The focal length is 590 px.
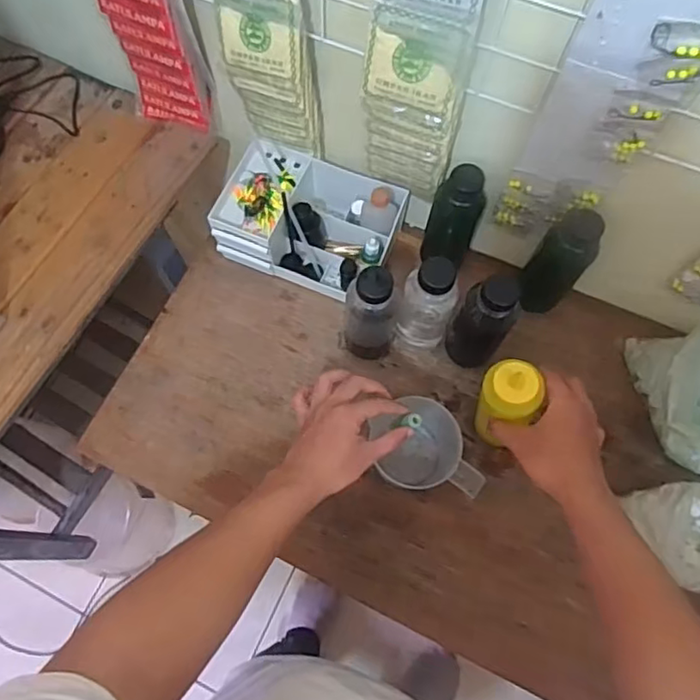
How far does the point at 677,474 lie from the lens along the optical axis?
73.6 centimetres

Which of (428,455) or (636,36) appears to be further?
(428,455)

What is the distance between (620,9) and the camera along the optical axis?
44.0cm

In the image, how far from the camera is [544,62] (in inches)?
20.92

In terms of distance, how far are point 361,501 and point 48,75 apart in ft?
2.499

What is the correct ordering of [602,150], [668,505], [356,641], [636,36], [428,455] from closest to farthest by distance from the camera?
[636,36] → [602,150] → [668,505] → [428,455] → [356,641]

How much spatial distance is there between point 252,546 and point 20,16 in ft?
2.631

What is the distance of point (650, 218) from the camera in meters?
0.708

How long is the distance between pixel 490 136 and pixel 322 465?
1.347 feet

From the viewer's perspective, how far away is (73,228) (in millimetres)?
761

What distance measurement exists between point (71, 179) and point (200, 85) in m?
0.219

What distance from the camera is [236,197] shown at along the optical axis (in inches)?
30.62

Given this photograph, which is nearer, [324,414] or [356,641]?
[324,414]

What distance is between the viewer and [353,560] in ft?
2.348

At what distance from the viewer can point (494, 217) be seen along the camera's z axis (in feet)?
2.470

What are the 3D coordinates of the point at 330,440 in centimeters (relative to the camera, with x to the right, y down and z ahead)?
(-2.1, 8.9, 59.1)

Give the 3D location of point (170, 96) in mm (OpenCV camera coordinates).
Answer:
(-243, -342, 773)

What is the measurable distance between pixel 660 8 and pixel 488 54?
0.157 m

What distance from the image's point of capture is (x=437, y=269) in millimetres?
641

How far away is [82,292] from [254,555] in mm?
430

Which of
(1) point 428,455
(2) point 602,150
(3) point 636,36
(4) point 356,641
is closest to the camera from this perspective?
(3) point 636,36

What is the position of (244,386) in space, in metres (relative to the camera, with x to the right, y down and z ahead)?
(-0.145, 0.049, 0.793)

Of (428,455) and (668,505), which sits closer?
(668,505)
